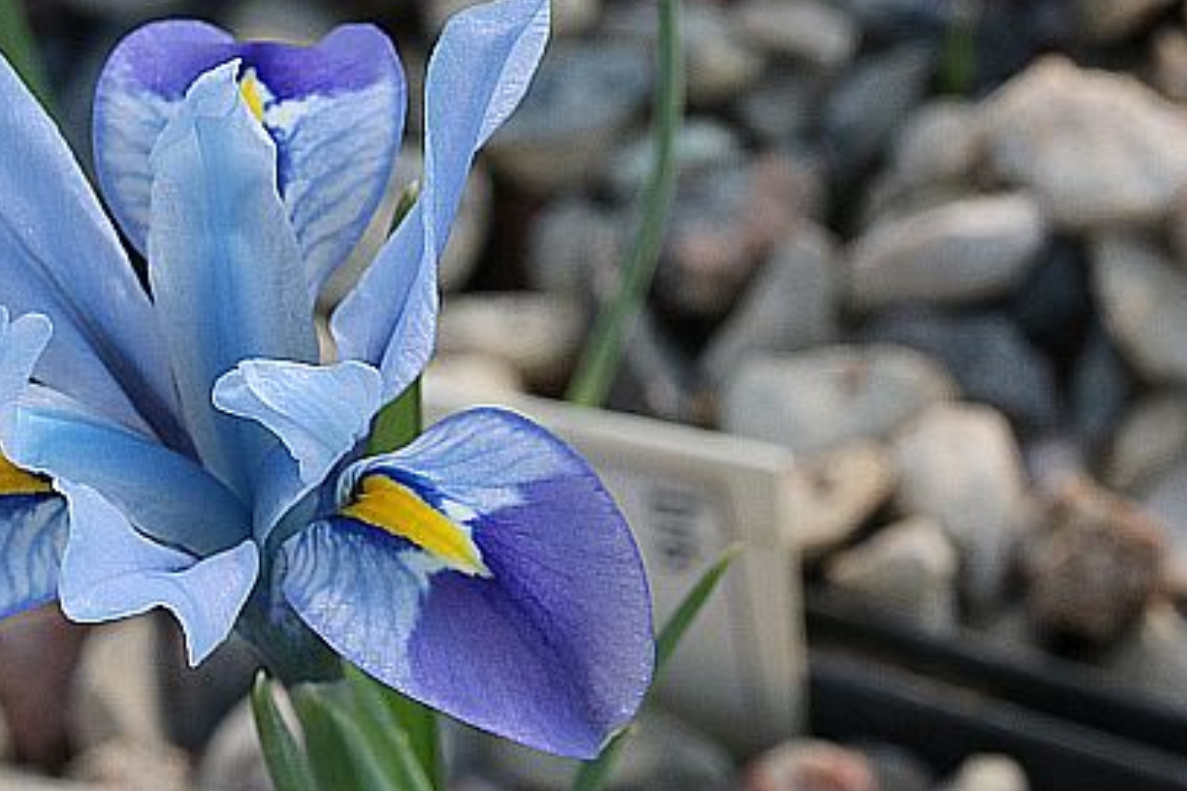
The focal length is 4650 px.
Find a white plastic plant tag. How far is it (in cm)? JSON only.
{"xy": [685, 542], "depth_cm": 35.4}
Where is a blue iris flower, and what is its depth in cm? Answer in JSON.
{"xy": [184, 376], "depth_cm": 27.8}
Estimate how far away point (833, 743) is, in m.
0.37
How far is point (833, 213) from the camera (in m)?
0.42
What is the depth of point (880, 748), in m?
0.37
